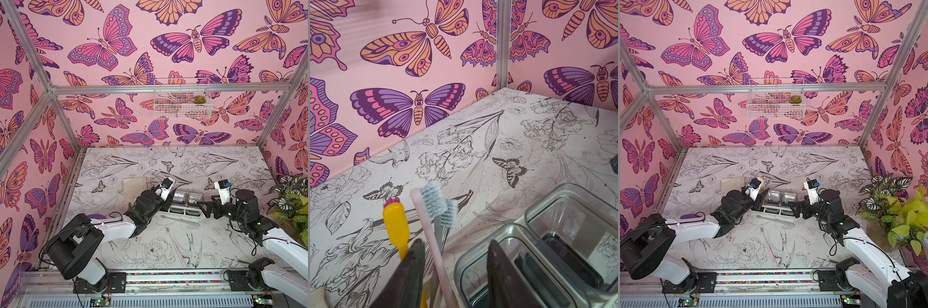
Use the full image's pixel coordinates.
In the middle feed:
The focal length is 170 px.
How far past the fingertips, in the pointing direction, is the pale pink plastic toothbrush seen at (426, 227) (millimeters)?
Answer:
That'd be 10 millimeters.
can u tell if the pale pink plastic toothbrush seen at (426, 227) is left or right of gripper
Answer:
The pale pink plastic toothbrush seen at (426, 227)? left.
